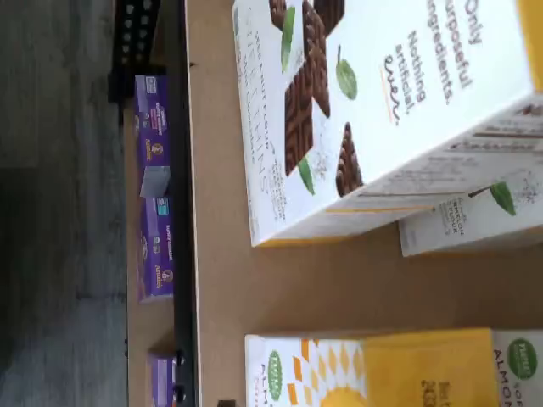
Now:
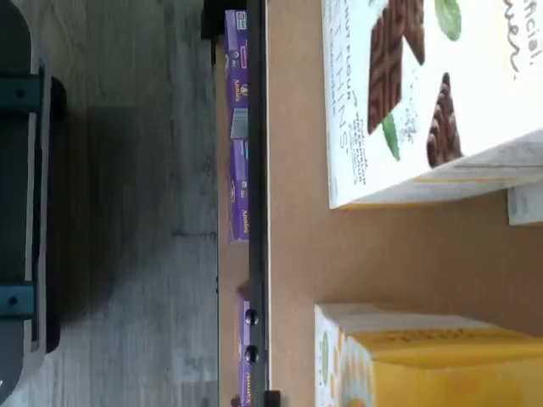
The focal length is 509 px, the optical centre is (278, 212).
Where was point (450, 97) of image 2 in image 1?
[352, 140]
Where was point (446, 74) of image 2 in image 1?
[348, 123]
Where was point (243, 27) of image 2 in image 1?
[154, 91]
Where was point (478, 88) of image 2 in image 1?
[371, 133]
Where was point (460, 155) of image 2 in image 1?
[361, 184]
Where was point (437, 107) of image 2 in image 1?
[342, 149]
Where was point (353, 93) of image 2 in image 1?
[271, 143]
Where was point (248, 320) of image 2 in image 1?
[174, 361]
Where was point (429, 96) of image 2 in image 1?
[335, 141]
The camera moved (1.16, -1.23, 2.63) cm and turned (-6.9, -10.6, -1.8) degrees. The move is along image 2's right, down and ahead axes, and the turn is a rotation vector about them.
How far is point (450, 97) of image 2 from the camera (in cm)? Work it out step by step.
Same point in image 1: (352, 140)
Lens distortion: small
Without the rotation = (352, 140) rotated by (6.9, 10.6, 1.8) degrees = (459, 75)
Disparity in y = 75 - 97 = -22 px
Pixels from centre = 75 - 212 = -137 px
Depth = (focal length * move down - pixels from centre * move ahead) / disparity = (509 * (-1.23) - (-137) * 2.63) / (-22) = (-626.07 - (-360.31)) / (-22) = -265.76 / (-22) = 12.1 cm
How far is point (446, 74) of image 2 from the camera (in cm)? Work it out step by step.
Same point in image 1: (348, 123)
Lens distortion: small
Without the rotation = (348, 123) rotated by (6.9, 10.6, 1.8) degrees = (455, 56)
Disparity in y = 56 - 74 = -18 px
Pixels from centre = 56 - 212 = -156 px
Depth = (focal length * move down - pixels from centre * move ahead) / disparity = (509 * (-1.23) - (-156) * 2.63) / (-18) = (-626.07 - (-410.28)) / (-18) = -215.79 / (-18) = 12.0 cm
